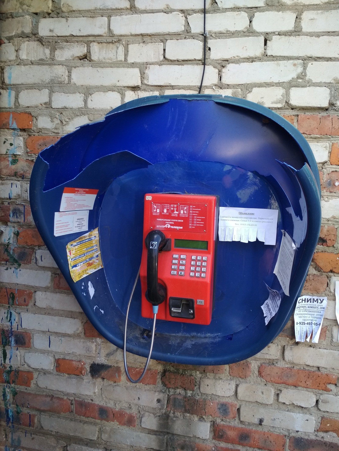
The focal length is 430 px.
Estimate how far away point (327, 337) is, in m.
1.36
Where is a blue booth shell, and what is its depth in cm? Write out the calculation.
Location: (192, 167)
Endpoints: (66, 135), (299, 293)
Span in pixels = √((299 − 66)² + (293 − 135)²) = 282 px
True span ≈ 83.9 cm
Depth = focal length × true span ÷ span in pixels = 430 × 83.9 ÷ 282 = 127.9 cm
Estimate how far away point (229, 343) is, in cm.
132.9
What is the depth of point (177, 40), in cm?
140.4
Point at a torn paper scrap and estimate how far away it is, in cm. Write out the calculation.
Location: (285, 262)
Endpoints: (285, 293), (286, 232)
Span in pixels = √((286 − 285)² + (293 − 232)²) = 61 px
True span ≈ 17.9 cm
Depth = focal length × true span ÷ span in pixels = 430 × 17.9 ÷ 61 = 126.2 cm
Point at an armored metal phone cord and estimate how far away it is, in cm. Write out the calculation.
Location: (124, 338)
Endpoints: (136, 383), (140, 265)
Span in pixels = √((140 − 136)² + (383 − 265)²) = 118 px
True span ≈ 34.1 cm
Depth = focal length × true span ÷ span in pixels = 430 × 34.1 ÷ 118 = 124.3 cm
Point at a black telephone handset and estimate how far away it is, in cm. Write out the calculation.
Location: (153, 255)
Endpoints: (154, 230), (154, 305)
Span in pixels = 305 − 230 = 75 px
True span ≈ 20.9 cm
Depth = focal length × true span ÷ span in pixels = 430 × 20.9 ÷ 75 = 119.8 cm
